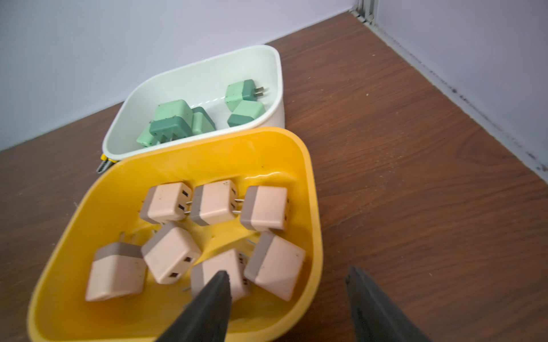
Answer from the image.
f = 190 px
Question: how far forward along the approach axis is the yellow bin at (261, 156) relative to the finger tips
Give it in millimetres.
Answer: 142 millimetres.

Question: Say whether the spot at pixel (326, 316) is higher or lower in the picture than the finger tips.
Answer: Lower.

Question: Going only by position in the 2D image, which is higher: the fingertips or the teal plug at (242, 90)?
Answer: The teal plug at (242, 90).

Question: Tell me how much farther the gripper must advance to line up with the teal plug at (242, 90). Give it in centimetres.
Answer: 26.7 centimetres.

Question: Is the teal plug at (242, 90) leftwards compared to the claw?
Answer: Yep.

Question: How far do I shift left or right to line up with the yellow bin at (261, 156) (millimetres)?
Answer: 25 millimetres left.

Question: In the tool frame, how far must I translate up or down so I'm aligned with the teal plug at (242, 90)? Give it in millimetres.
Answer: 59 millimetres up.

